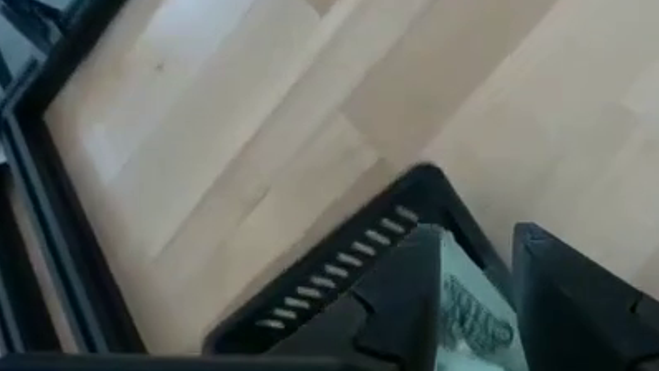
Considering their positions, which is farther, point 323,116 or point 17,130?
point 17,130

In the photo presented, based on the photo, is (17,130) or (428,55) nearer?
(428,55)

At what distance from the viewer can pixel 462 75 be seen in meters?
0.227

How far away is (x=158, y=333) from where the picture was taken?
11.96 inches

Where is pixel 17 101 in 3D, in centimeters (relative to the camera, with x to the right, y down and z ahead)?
(-20.8, -5.8, 39.2)

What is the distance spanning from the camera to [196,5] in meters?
0.337

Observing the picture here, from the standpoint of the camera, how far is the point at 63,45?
37.9 cm

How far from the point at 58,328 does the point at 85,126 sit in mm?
127

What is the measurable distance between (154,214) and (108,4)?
0.512 feet

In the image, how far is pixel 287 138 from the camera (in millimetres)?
277

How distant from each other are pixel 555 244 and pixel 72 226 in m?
0.318

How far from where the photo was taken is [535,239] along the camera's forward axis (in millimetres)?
93

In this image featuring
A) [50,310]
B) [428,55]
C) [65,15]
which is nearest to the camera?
[428,55]

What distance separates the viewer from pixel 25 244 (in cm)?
38.1

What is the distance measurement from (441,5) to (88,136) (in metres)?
0.250

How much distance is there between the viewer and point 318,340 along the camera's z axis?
63mm

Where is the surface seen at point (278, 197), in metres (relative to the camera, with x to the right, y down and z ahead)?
(-0.024, 0.006, 0.274)

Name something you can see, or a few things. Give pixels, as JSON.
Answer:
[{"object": "black bin", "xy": [355, 272]}]
